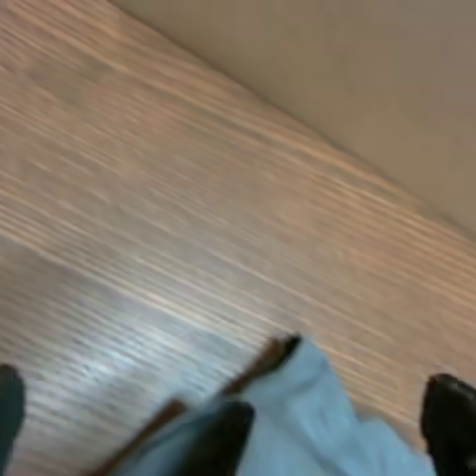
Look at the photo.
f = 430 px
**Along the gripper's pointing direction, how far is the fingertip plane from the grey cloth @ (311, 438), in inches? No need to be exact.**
It's 3 in.

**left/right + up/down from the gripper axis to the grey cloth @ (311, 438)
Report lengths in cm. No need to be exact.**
It's 4 cm to the right and 10 cm down in the gripper's frame.

